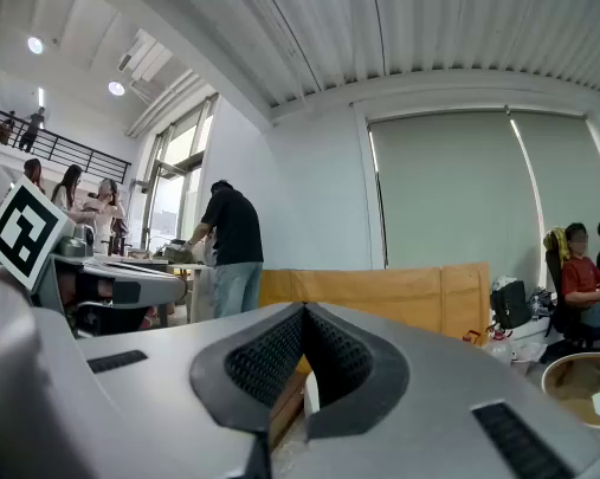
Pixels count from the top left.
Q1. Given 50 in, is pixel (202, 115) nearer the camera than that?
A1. No

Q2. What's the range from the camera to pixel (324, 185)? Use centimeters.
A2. It's about 163.0 cm away.

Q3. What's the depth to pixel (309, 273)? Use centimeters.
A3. It's 154.9 cm away.

